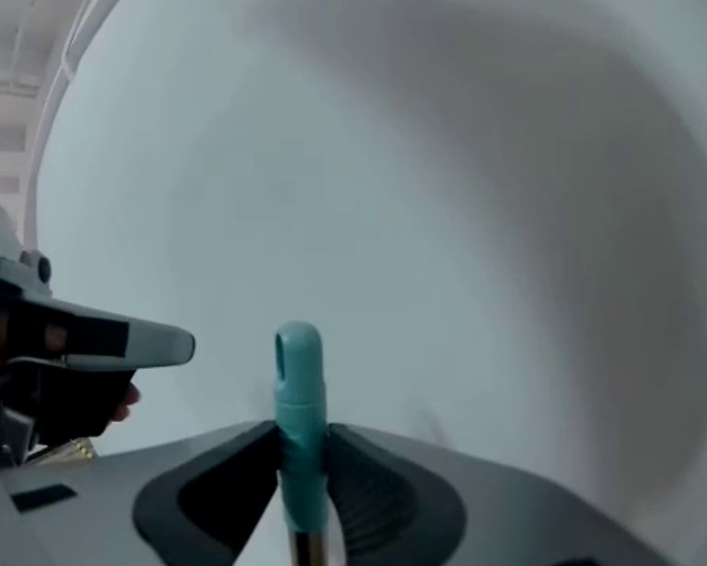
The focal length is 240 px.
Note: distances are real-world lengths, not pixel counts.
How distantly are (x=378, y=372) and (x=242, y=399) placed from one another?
153mm

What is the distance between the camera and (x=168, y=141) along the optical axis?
8.12 inches

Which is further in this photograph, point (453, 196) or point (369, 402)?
point (369, 402)

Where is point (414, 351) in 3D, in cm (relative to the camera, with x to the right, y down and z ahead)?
(4.3, 4.7, 16.0)

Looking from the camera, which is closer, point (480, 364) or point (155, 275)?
point (480, 364)

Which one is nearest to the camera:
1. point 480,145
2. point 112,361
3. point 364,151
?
point 112,361

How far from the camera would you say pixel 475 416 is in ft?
0.496

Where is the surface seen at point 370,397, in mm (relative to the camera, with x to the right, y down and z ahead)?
(15, 88, 172)

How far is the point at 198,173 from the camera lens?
198mm

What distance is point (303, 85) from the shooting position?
15.9 centimetres

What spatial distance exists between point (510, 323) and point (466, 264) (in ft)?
0.155

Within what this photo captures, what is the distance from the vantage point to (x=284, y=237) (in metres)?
0.179

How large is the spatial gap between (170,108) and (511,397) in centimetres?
44.2

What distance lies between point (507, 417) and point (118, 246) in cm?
51.6

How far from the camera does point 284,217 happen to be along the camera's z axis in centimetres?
17.7

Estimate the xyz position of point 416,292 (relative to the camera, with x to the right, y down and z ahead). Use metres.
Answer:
(0.041, 0.006, 0.156)

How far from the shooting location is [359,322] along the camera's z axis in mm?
169

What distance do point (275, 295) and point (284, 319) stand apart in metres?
0.021

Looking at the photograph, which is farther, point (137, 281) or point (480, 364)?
point (137, 281)

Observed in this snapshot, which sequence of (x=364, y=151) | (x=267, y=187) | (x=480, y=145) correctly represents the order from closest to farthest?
1. (x=480, y=145)
2. (x=364, y=151)
3. (x=267, y=187)

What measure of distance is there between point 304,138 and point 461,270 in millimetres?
145

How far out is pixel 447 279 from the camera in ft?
0.492

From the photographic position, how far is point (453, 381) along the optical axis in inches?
6.07
